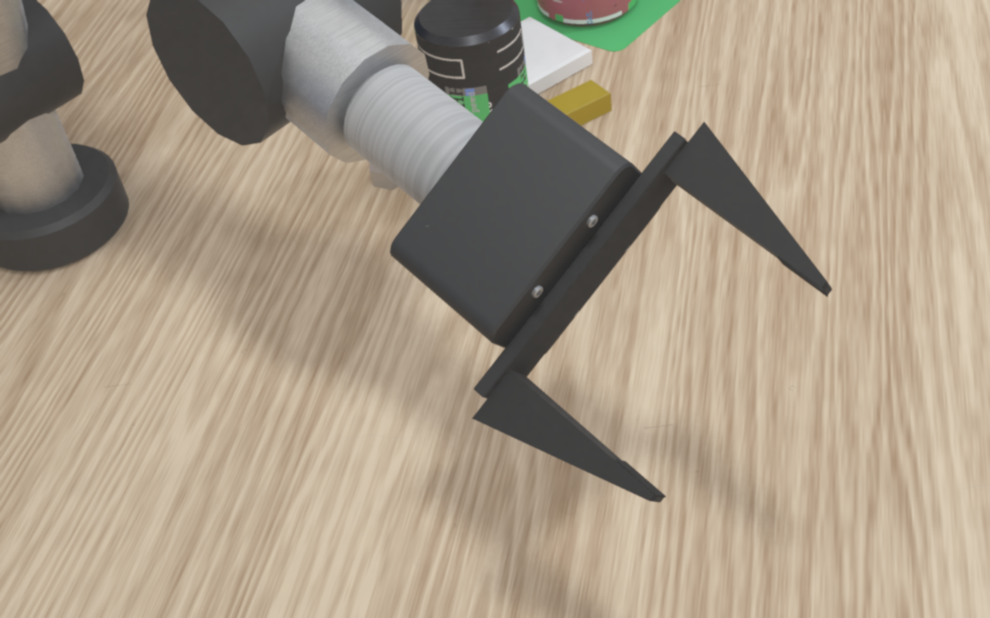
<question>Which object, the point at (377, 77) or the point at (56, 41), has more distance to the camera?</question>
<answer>point at (56, 41)</answer>
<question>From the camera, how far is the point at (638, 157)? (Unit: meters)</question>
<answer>0.856</answer>
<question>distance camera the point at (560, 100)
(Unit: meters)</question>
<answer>0.887</answer>
